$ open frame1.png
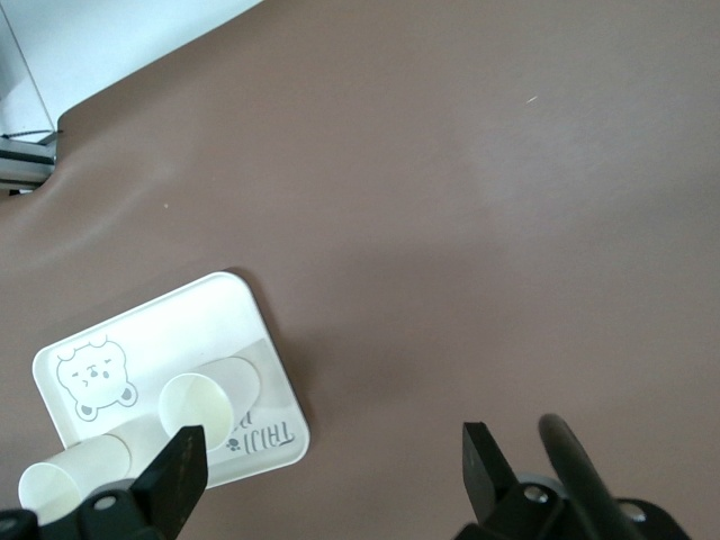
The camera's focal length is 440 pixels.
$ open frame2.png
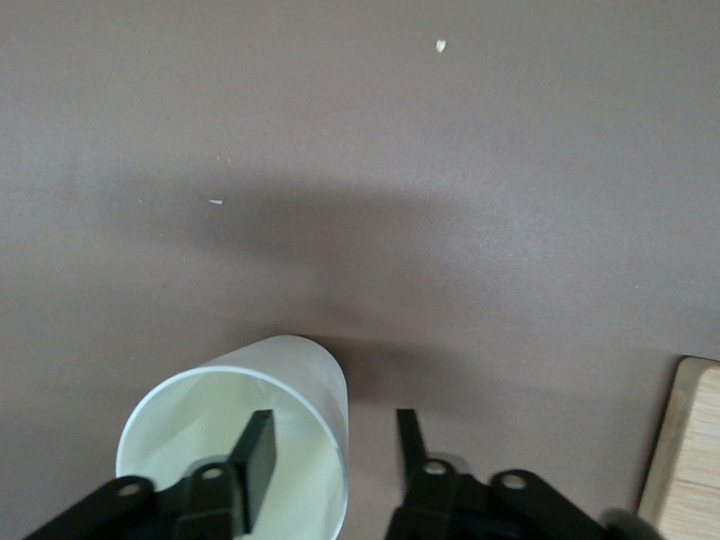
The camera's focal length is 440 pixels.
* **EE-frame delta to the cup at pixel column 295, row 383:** left by 1.1 centimetres, then up by 2.6 centimetres, then back by 2.0 centimetres
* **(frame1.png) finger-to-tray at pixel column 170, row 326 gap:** 38.0 centimetres
